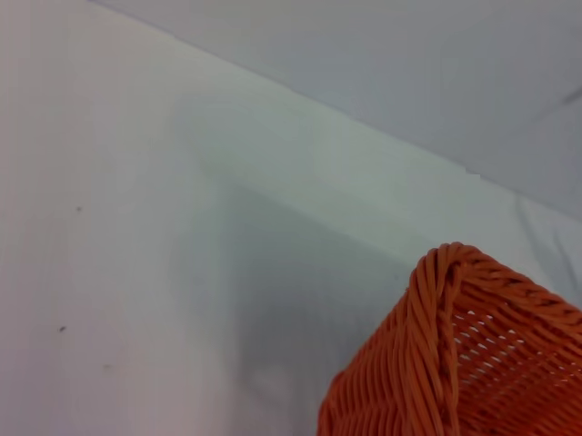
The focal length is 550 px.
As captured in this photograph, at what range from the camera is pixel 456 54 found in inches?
16.69

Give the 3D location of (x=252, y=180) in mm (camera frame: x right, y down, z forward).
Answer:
(-21, -26, 356)

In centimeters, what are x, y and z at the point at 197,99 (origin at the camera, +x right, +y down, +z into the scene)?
(-5.6, -7.8, 35.9)

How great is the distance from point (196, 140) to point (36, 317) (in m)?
0.150

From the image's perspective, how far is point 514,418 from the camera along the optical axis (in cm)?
32.0

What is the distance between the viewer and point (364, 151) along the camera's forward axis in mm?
465

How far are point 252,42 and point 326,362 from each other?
221 millimetres

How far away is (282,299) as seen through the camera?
0.326m

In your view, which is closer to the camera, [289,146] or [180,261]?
[180,261]

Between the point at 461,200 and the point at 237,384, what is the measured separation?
34.3 cm

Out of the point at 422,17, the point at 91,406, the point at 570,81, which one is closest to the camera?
the point at 91,406

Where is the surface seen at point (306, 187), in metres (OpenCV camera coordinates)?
(0.015, -0.023, 0.390)

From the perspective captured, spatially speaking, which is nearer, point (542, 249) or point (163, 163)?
point (163, 163)

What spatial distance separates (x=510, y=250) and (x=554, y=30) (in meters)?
0.228

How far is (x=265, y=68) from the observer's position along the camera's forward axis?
409 mm

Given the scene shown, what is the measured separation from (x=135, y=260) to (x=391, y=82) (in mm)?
264

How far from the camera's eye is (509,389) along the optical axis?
0.310 metres

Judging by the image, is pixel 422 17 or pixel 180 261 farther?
pixel 422 17

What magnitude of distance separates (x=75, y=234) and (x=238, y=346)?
0.326 ft

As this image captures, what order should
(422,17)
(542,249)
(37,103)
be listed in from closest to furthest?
(37,103), (422,17), (542,249)

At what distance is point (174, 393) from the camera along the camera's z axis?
10.04 inches

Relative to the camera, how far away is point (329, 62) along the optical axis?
0.413 meters

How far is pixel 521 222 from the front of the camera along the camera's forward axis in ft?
2.009
